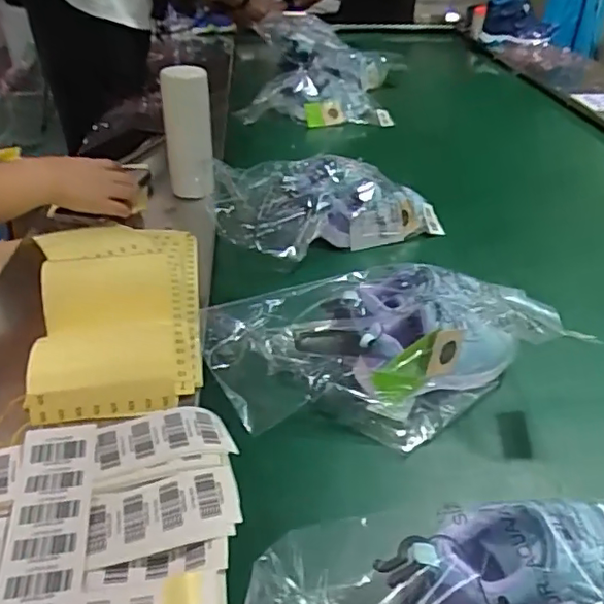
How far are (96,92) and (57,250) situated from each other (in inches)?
21.05

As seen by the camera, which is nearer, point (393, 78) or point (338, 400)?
point (338, 400)

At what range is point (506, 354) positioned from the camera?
57.1 cm

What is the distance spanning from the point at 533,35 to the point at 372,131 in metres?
0.83

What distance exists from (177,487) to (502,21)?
68.03 inches

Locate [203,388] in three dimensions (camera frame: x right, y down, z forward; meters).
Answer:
(-0.085, 0.074, 0.517)

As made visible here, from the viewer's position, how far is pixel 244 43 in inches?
65.34

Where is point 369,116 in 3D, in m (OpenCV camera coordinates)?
(0.134, -0.366, 1.183)

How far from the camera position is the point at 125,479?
42.4 cm

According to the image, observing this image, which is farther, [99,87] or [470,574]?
[99,87]

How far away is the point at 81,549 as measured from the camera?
0.38 meters

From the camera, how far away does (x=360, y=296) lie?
23.25 inches

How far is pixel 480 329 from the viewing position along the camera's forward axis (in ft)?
1.81

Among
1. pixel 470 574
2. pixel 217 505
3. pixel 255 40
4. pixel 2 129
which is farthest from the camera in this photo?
pixel 255 40

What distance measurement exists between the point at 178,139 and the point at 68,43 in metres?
0.45

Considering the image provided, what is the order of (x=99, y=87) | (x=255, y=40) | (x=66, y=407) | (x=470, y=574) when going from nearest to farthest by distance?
(x=470, y=574) → (x=66, y=407) → (x=99, y=87) → (x=255, y=40)

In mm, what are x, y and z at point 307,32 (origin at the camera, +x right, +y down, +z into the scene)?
(13, -626, 1388)

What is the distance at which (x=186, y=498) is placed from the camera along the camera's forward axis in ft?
1.34

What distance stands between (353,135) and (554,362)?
2.409 feet

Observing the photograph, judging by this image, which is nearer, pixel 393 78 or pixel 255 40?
pixel 393 78

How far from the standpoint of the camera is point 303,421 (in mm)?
526

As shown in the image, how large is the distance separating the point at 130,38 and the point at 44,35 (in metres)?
0.15

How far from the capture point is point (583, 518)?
1.301ft
